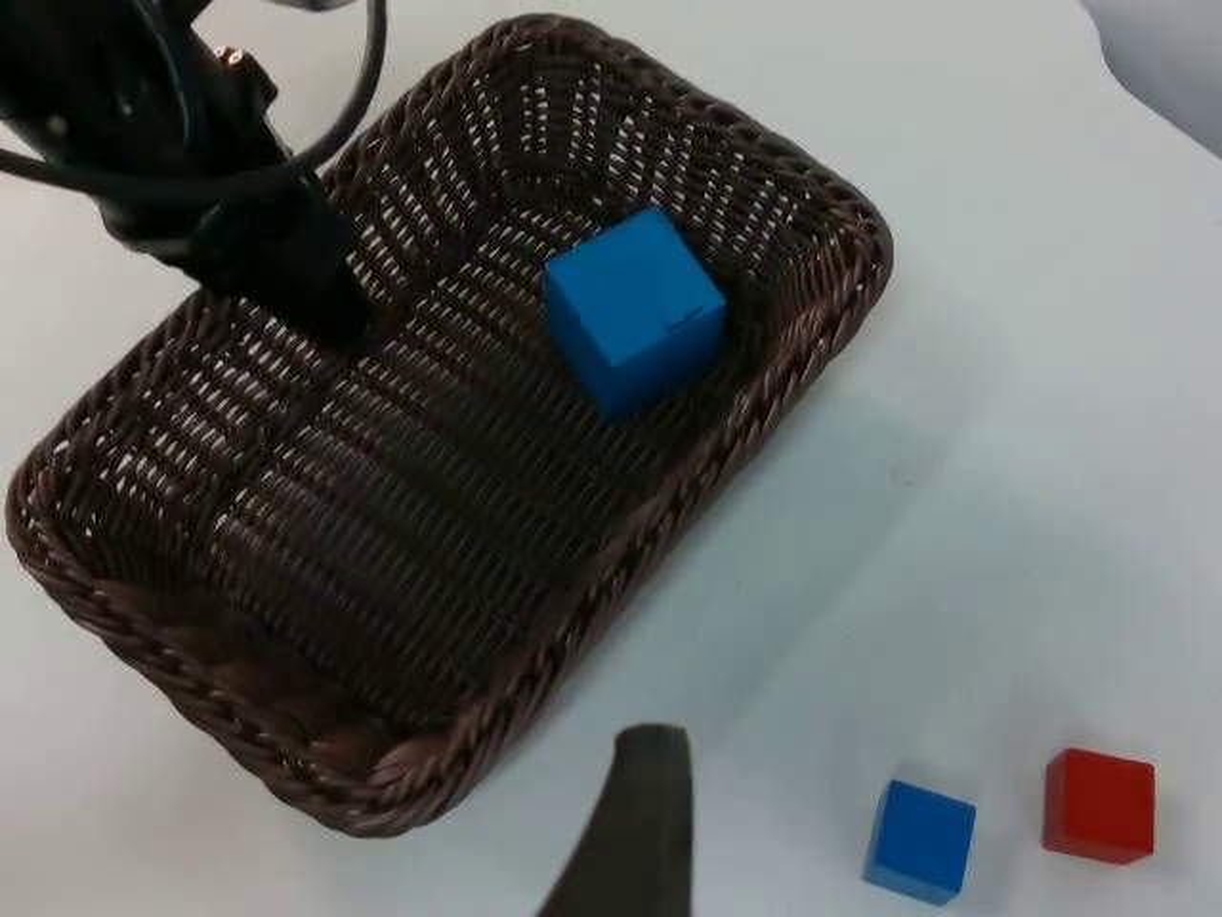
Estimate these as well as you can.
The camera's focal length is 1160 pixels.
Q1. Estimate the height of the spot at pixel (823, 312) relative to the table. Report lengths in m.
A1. Relative to the table, the height of the spot at pixel (823, 312) is 0.070 m.

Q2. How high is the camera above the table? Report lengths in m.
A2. The camera is 0.421 m above the table.

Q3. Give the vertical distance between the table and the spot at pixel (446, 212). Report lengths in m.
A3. The spot at pixel (446, 212) is 0.033 m above the table.

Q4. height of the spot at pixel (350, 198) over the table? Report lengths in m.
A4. The spot at pixel (350, 198) is 0.069 m above the table.

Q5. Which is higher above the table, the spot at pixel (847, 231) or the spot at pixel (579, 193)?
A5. The one that's higher is the spot at pixel (847, 231).

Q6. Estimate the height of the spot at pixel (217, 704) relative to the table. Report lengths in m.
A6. Measured up from the table, the spot at pixel (217, 704) is at 0.070 m.

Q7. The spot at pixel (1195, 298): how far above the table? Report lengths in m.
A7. The spot at pixel (1195, 298) is 0.000 m above the table.

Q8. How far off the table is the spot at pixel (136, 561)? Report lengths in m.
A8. Relative to the table, the height of the spot at pixel (136, 561) is 0.033 m.

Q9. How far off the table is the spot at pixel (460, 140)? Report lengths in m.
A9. The spot at pixel (460, 140) is 0.056 m above the table.

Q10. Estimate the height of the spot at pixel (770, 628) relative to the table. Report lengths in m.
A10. Relative to the table, the height of the spot at pixel (770, 628) is 0.000 m.

